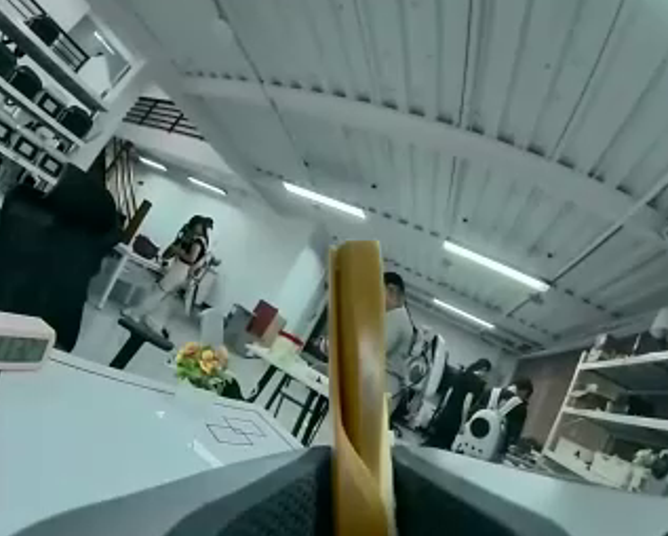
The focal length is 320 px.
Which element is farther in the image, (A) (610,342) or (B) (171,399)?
(A) (610,342)

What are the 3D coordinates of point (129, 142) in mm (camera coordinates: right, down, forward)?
(-4085, -2558, 5687)

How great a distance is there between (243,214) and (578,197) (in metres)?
5.002

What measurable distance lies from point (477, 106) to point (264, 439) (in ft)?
7.902

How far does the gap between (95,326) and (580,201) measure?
14.333 ft

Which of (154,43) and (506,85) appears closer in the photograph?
(506,85)

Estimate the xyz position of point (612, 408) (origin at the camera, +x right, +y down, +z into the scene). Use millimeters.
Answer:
(2055, 1005, 1713)

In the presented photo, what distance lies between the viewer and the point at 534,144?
2.041 m

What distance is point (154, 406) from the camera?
1.830 feet

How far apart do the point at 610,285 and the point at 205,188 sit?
6.419 metres

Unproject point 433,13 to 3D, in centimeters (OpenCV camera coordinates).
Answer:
(55.6, -152.7, 158.5)

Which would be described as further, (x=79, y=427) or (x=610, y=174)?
(x=610, y=174)

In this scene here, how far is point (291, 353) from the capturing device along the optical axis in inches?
80.73

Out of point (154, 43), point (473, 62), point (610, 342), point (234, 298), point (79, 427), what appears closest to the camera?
point (79, 427)

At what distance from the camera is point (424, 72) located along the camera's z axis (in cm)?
203.8

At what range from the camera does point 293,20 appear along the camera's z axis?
2.109 metres

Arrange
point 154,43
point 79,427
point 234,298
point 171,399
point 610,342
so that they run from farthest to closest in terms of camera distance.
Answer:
point 234,298
point 154,43
point 610,342
point 171,399
point 79,427

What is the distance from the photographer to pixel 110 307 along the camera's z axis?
347.6cm

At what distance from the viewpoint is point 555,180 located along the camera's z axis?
6.668 ft

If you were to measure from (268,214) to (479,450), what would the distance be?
4766 mm

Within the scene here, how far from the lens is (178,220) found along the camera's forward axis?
5589 millimetres

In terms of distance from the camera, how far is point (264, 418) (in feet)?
2.644

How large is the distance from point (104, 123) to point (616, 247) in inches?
205.85
